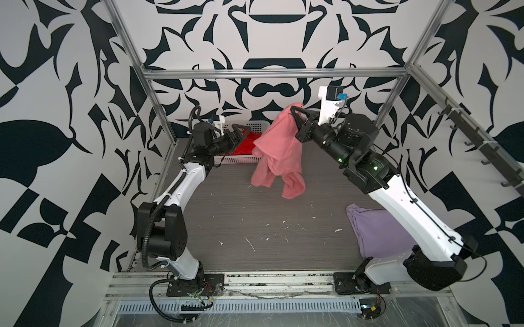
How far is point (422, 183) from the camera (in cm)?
86.9
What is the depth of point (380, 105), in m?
1.11
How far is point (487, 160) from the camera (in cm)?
58.7
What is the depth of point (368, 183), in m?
0.43
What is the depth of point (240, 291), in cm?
74.3
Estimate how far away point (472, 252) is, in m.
0.40
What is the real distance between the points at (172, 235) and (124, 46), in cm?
82.8
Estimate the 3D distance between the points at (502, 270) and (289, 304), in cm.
62.4
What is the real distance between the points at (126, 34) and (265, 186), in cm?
86.0
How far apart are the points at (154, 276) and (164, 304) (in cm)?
11.2
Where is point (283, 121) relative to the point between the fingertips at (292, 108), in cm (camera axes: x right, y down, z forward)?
-2.4, 3.0, 3.1
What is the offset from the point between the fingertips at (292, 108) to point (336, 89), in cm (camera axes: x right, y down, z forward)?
7.9, -1.4, -11.5
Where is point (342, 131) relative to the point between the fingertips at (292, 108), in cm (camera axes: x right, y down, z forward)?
8.5, 8.2, -13.8
